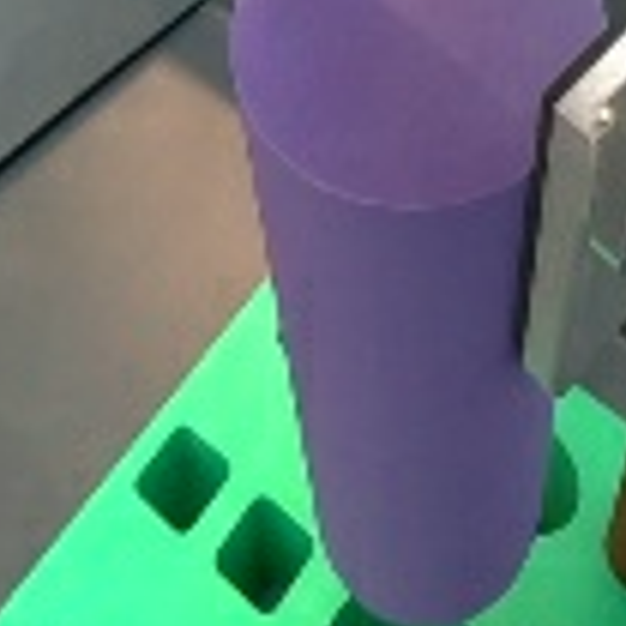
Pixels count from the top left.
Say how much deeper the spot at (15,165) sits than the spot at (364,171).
Close to 38.0 centimetres.
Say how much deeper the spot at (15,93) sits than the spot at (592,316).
Close to 37.1 centimetres.
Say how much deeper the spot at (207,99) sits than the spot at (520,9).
Close to 38.4 centimetres.
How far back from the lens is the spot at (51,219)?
47.9 centimetres, roughly.
